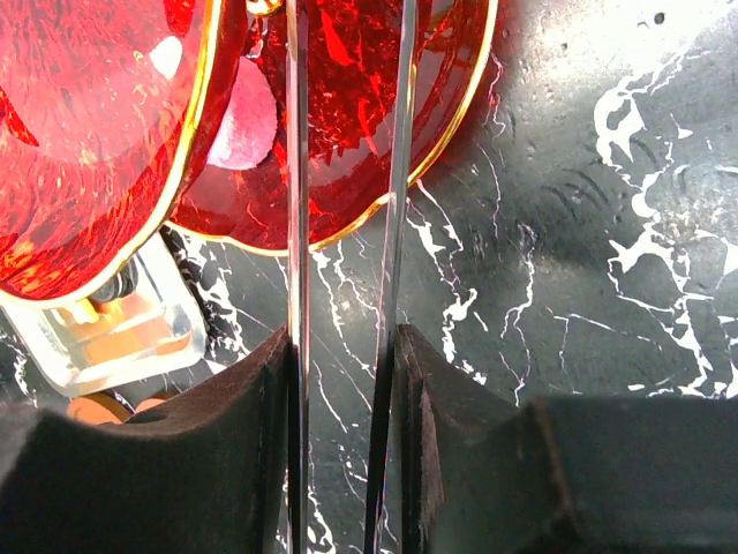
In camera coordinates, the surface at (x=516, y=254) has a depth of 8 inches.
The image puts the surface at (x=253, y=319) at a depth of 12 inches.
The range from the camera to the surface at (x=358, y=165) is 9 inches.
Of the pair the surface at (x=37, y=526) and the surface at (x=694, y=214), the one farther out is the surface at (x=694, y=214).
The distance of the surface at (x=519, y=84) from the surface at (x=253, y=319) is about 8 inches.
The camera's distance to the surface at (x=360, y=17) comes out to 8 inches.
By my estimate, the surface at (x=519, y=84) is 7 inches from the camera.
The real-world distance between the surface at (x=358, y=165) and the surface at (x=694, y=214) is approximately 6 inches.
